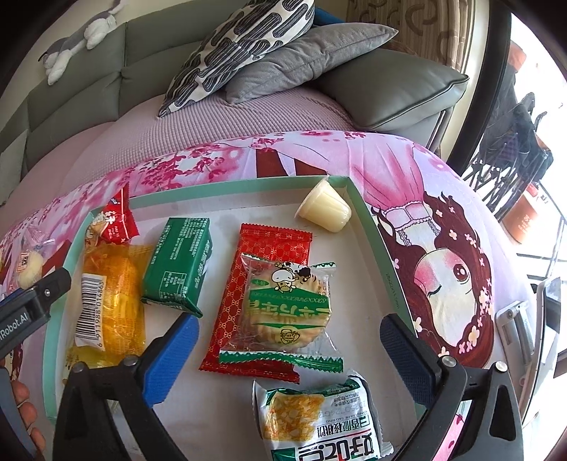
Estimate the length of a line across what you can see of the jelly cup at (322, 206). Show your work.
Actual size ≈ 3.9 cm
Endpoints: (307, 194), (345, 224)
Size in pixels = √((345 - 307)² + (224 - 194)²) = 48 px
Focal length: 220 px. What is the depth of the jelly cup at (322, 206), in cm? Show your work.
Depth = focal length · actual size / size in pixels = 220 · 3.9 / 48 = 17.9 cm
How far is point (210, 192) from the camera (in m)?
0.188
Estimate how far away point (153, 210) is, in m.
0.188
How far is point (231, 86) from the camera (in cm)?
34.3
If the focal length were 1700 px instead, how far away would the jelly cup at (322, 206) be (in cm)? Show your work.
Depth = focal length · actual size / size in pixels = 1700 · 3.9 / 48 = 138.1 cm
